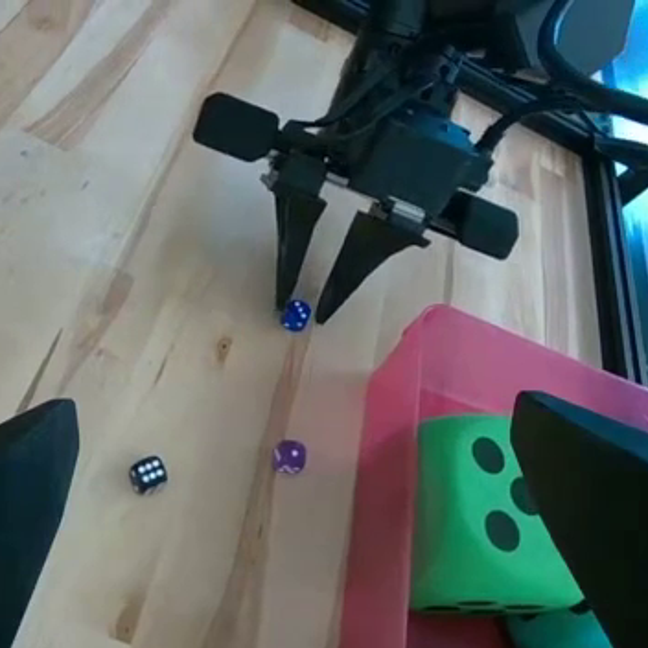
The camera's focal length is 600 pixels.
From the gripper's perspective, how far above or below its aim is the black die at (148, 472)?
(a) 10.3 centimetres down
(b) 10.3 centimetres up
(a)
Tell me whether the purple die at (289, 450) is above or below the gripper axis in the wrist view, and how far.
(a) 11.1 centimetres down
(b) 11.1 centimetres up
(a)
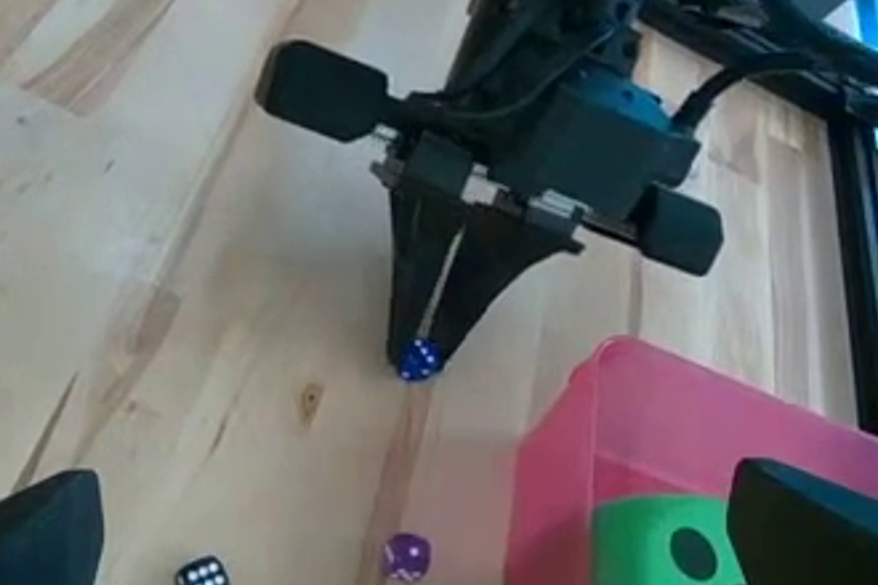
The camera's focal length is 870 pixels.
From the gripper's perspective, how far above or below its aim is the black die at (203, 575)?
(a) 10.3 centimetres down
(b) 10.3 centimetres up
(a)
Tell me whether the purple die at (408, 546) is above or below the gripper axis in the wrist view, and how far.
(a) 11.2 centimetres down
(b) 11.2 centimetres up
(a)
